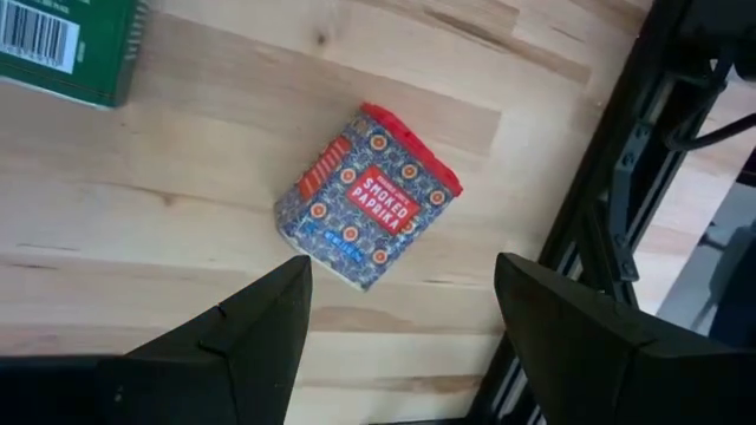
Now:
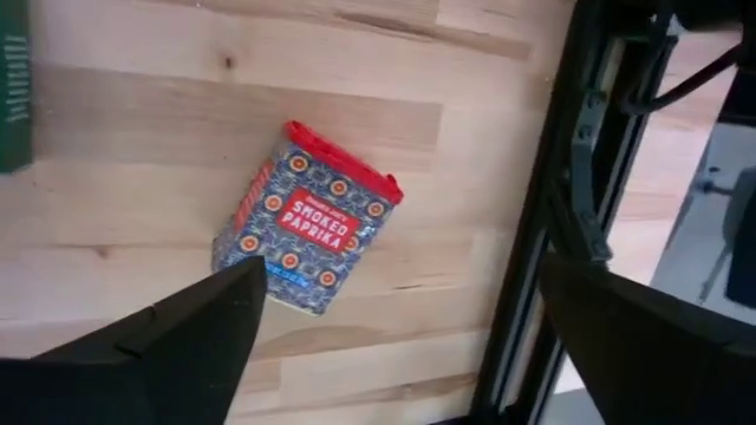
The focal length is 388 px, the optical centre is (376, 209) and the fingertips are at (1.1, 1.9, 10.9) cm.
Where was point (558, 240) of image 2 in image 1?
[588, 255]
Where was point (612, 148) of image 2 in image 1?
[648, 179]
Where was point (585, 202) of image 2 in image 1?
[619, 225]
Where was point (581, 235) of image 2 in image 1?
[613, 254]
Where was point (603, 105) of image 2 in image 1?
[646, 137]
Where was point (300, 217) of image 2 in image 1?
[368, 194]
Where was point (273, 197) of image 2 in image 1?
[349, 170]
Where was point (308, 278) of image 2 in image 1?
[363, 253]
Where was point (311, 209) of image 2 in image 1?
[379, 187]
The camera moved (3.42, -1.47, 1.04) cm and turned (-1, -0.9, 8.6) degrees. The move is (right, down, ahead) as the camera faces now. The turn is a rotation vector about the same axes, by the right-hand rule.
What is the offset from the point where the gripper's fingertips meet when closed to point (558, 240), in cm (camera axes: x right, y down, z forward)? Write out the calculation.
In image 1: (588, 255)
Lens distortion: small
With the camera's turn undone = (588, 255) rotated by (1, 0.9, -8.6) degrees = (600, 216)
Disparity in x = 600 - 558 = 42 px
Pixels from centre = 600 - 376 = 224 px
Depth = (focal length * move right - pixels from centre * move ahead) / disparity = (388 * 3.42 - 224 * 1.04) / 42 = (1326.96 - 232.96) / 42 = 1094 / 42 = 26.0 cm
Right of the camera = (x - centre x) * depth / focal length = (558 - 376) * 26.0 / 388 = 12.2 cm
Down from the camera = (y - centre y) * depth / focal length = (240 - 209) * 26.0 / 388 = 2.1 cm
Offset = (right, down, depth) - fingertips = (12.2, 2.1, 26.0) - (1.1, 1.9, 10.9) = (11.1, 0.2, 15.1) cm
Between the fingers? no
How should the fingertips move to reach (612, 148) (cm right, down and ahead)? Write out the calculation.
In image 1: (648, 179)
Lens distortion: small
With the camera's turn undone = (648, 179) rotated by (1, 0.9, -8.6) degrees = (650, 130)
Disparity in x = 650 - 612 = 38 px
Pixels from centre = 650 - 376 = 274 px
Depth = (focal length * move right - pixels from centre * move ahead) / disparity = (388 * 3.42 - 274 * 1.04) / 38 = (1326.96 - 284.96) / 38 = 1042 / 38 = 27.4 cm
Right of the camera ~ 16.9 cm
Down from the camera ~ -4.4 cm
Offset = (right, down, depth) - fingertips = (16.9, -4.4, 27.4) - (1.1, 1.9, 10.9) = (15.8, -6.3, 16.5) cm
Between the fingers? no
